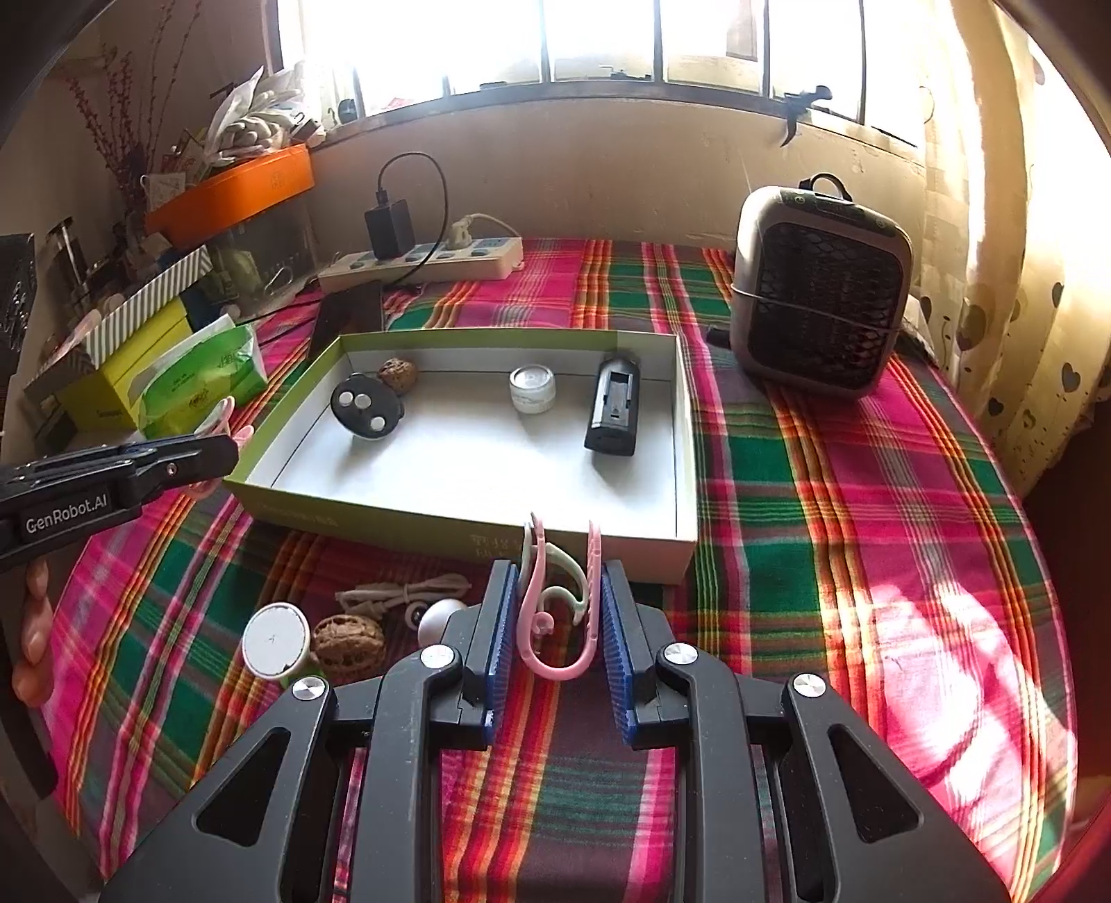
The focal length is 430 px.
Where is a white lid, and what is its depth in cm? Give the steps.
Pixel: (533, 390)
Endpoints: (509, 392), (556, 386)
Apparent span = sqrt((556 - 509)**2 + (392 - 386)**2) = 47 px
Real span ~ 2.7 cm
Depth = focal length * real span / apparent span = 430 * 2.7 / 47 = 24.7 cm
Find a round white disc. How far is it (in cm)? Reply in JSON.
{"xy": [276, 640], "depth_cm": 13.1}
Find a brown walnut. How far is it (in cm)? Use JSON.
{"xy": [398, 374], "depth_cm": 25.8}
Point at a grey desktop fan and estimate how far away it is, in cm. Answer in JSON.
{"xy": [820, 285], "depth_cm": 20.1}
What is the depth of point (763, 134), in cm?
35.9
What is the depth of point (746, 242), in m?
0.215
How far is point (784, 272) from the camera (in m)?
0.208
